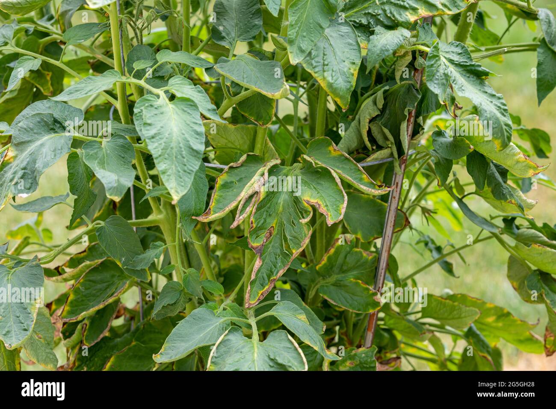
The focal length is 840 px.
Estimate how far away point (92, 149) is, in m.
0.745
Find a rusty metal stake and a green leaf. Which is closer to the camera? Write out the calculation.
Rusty metal stake: at (392, 217), depth ≈ 91.1 cm
Green leaf: at (289, 220), depth ≈ 79.4 cm
Compare the depths: 79.4 < 91.1
Answer: green leaf
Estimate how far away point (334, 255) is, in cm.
94.5
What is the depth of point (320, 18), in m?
0.736
